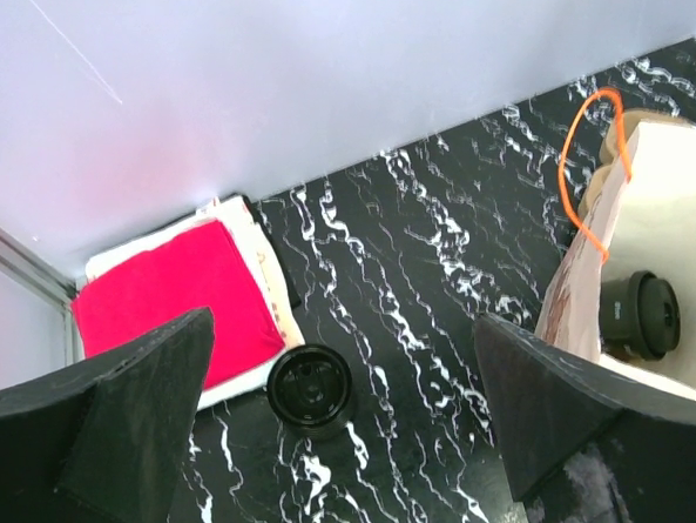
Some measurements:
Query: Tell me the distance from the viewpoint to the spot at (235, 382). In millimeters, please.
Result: It's about 534 millimeters away.
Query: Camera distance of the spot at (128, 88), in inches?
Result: Its depth is about 20 inches.
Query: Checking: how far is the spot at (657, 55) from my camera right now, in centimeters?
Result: Close to 79 centimeters.
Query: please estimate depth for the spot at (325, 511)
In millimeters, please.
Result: 477 millimeters.
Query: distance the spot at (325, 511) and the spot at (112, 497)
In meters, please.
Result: Roughly 0.45 meters in a straight line.
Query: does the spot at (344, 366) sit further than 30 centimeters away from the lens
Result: Yes.
